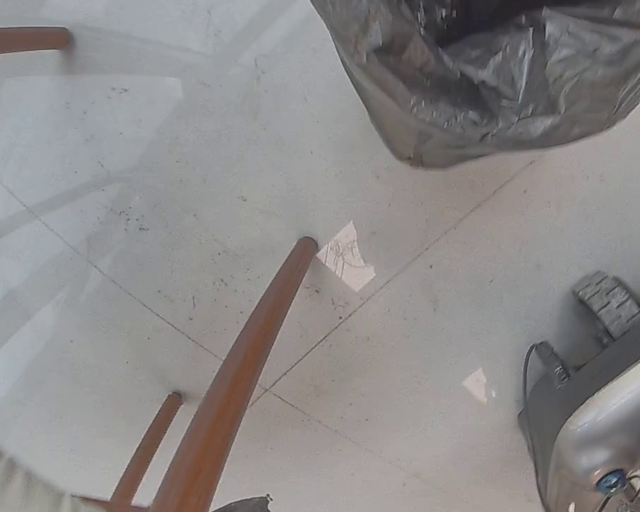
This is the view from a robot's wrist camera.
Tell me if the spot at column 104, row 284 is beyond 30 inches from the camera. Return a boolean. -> False
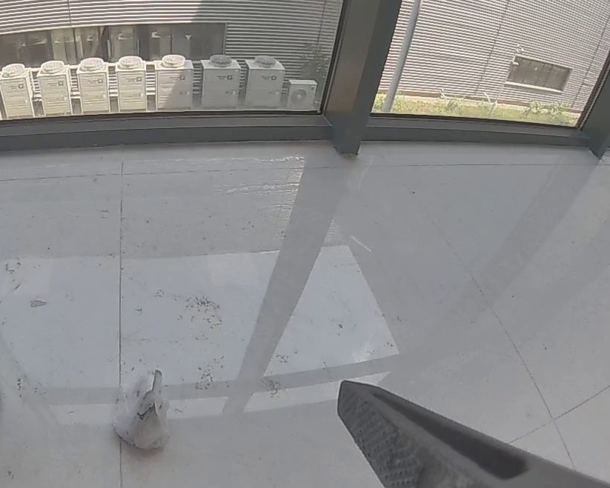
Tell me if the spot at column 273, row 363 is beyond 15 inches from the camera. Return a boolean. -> True
